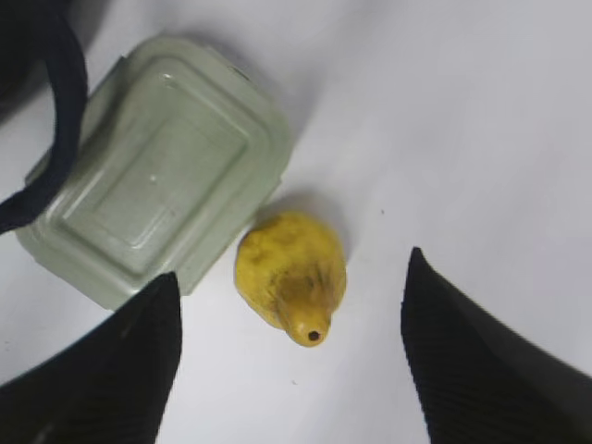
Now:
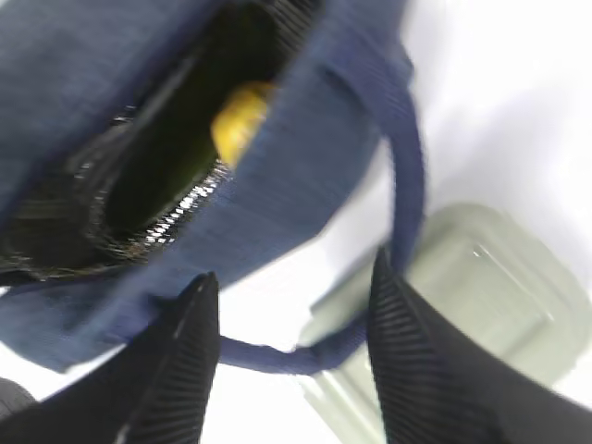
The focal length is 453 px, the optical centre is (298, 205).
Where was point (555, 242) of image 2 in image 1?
[280, 75]
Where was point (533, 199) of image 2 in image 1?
[256, 34]
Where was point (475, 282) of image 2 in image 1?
[180, 119]
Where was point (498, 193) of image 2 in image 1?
[222, 32]
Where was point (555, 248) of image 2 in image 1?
[281, 80]
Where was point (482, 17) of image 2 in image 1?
out of view
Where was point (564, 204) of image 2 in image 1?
[284, 35]
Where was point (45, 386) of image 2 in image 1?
out of view
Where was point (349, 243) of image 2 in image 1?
hidden
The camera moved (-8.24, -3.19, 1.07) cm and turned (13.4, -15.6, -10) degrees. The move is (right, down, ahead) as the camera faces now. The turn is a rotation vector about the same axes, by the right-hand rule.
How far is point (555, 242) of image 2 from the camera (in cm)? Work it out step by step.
Same point in image 1: (280, 75)
Lens distortion: small
Without the rotation = (280, 75) rotated by (-13.4, 15.6, 10) degrees = (417, 192)
Parallax in x = 417 − 555 = -138 px
Pixels from centre = 417 − 298 = 119 px
Depth = (focal length × move right − pixels from centre × move ahead) ÷ parallax = (453 × (-8.24) − 119 × 1.07) ÷ (-138) = (-3732.72 − 127.33) ÷ (-138) = -3860.05 ÷ (-138) = 28.0 cm
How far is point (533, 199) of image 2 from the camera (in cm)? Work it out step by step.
Same point in image 1: (256, 34)
Lens distortion: small
Without the rotation = (256, 34) rotated by (-13.4, 15.6, 10) degrees = (400, 151)
Parallax in x = 400 − 533 = -133 px
Pixels from centre = 400 − 298 = 102 px
Depth = (focal length × move right − pixels from centre × move ahead) ÷ parallax = (453 × (-8.24) − 102 × 1.07) ÷ (-133) = (-3732.72 − 109.14) ÷ (-133) = -3841.86 ÷ (-133) = 28.9 cm
